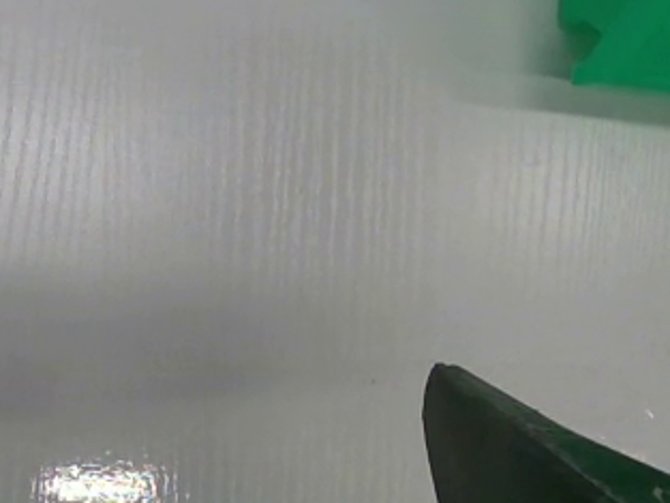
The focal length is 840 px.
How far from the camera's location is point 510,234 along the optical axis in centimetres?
27.8

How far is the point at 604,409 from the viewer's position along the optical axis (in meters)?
0.293

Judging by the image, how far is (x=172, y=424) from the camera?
23.7 cm

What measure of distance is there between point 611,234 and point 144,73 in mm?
162

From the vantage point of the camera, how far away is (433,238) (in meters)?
0.268

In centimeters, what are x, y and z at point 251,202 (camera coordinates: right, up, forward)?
(-2.5, 1.4, 24.6)

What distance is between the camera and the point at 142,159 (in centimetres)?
23.4

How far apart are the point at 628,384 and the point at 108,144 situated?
0.189m

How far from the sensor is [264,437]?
0.248 metres

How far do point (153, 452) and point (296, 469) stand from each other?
0.146 ft

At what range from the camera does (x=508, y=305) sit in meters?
0.278

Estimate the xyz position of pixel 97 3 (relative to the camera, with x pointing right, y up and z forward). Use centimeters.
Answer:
(-6.6, 6.9, 22.9)

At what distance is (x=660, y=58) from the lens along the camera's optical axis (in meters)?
0.258

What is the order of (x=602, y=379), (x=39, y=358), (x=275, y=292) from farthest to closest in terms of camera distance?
(x=602, y=379), (x=275, y=292), (x=39, y=358)

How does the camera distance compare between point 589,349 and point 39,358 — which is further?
point 589,349

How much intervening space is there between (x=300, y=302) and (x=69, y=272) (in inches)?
2.71

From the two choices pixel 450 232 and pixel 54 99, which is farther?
pixel 450 232

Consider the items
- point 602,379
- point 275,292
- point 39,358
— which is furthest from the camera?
point 602,379

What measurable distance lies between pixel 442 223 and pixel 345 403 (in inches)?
2.50

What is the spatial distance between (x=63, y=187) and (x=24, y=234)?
1.7cm

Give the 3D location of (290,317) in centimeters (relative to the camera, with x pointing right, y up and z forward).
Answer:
(-1.4, -2.0, 25.1)

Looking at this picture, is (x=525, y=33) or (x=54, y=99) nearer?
(x=54, y=99)

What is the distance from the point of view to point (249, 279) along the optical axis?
9.68 inches
